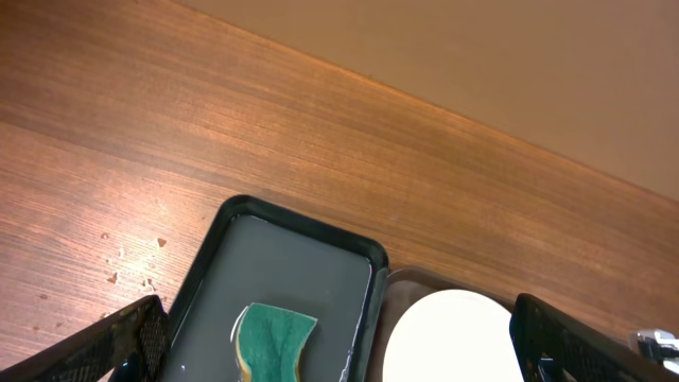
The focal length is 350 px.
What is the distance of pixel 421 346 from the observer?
367mm

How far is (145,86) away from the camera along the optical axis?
44.9cm

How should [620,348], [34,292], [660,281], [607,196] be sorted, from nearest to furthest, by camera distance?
[620,348] → [34,292] → [660,281] → [607,196]

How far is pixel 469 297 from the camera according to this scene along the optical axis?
385mm

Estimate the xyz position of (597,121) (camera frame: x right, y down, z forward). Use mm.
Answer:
(364, -99, 480)

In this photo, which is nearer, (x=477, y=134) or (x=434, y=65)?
(x=434, y=65)

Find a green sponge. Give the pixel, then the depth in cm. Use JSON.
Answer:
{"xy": [274, 339], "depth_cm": 33.2}

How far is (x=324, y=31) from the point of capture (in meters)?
0.49

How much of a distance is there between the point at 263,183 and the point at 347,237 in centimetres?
12.4

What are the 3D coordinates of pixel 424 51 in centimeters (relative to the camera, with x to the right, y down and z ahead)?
(11.7, -19.3, 47.1)

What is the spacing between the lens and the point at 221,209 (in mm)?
364

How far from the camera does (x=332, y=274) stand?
0.38m

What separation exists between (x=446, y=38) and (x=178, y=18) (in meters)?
0.39

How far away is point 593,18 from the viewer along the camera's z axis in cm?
37.4

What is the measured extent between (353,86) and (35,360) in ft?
1.66

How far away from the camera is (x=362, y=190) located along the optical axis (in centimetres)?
44.7

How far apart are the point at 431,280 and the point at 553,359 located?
1.094ft

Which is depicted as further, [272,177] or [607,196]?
[607,196]
